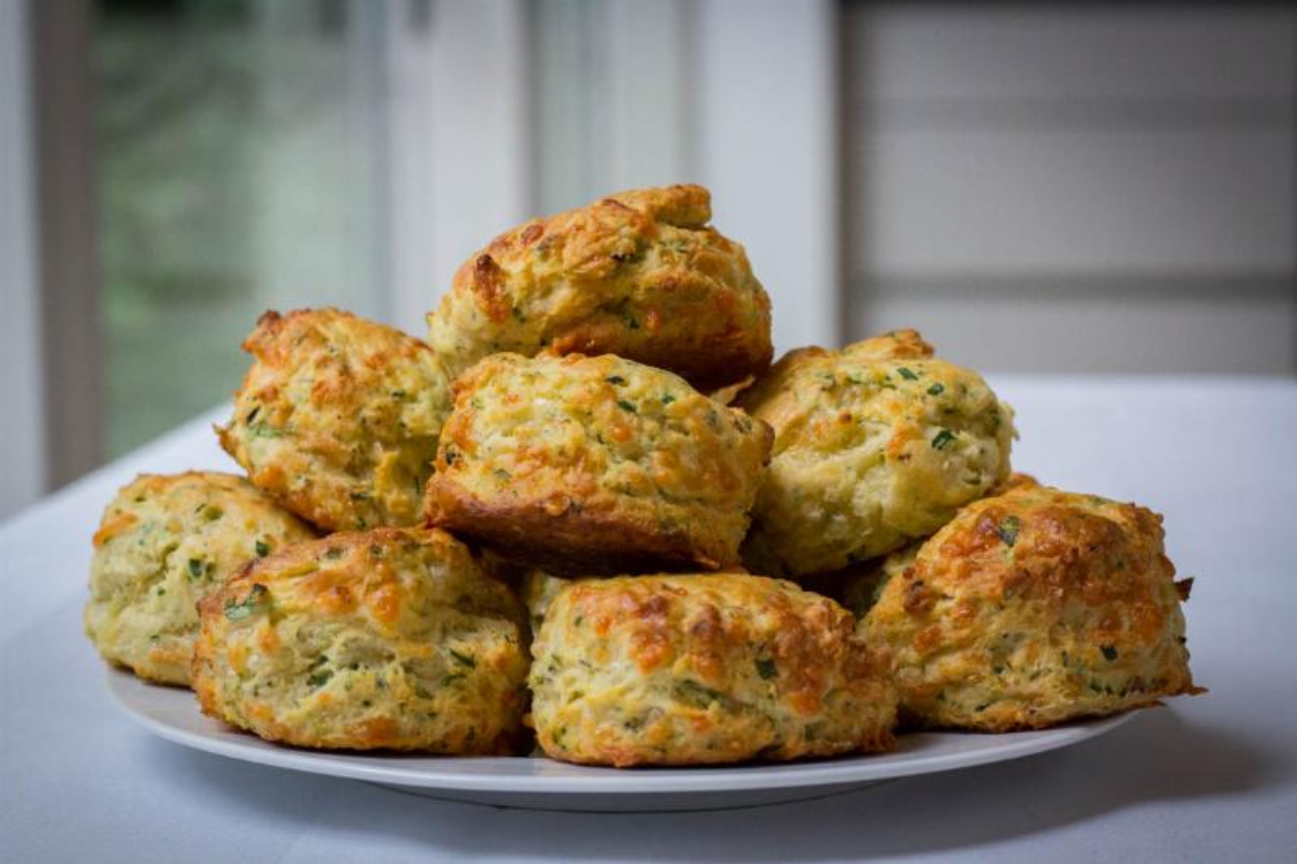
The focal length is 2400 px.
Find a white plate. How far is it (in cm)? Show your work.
Location: (595, 783)
Endpoints: (125, 710), (1114, 727)
Size in the image = √((1114 - 125)² + (727 - 710)²) = 989 px
Real size ≈ 21.6 cm
Distance from the camera = focal length · real size / size in the image = 2400 · 21.6 / 989 = 52.4 cm
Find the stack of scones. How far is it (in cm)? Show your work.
Location: (628, 526)
Endpoints: (109, 509), (1187, 582)
Size in the image = √((1187 - 109)² + (582 - 509)²) = 1080 px
Real size ≈ 25.5 cm
Distance from the camera = focal length · real size / size in the image = 2400 · 25.5 / 1080 = 56.7 cm
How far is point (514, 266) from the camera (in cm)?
59.6
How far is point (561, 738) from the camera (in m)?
0.534
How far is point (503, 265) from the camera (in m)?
0.599
